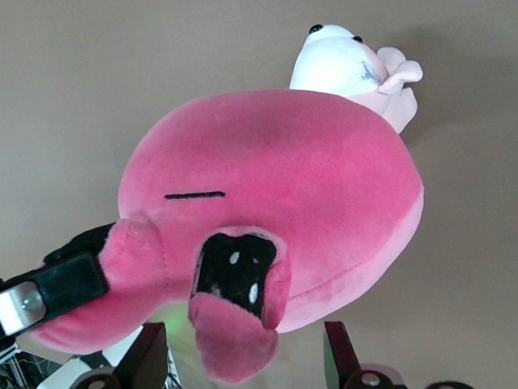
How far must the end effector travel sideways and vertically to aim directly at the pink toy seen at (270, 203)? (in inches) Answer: 0.4 inches to the right and 2.0 inches up.
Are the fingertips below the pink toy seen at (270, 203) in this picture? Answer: Yes.
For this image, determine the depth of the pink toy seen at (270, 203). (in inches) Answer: 7.0 inches.
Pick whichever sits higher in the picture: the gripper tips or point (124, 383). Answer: The gripper tips.
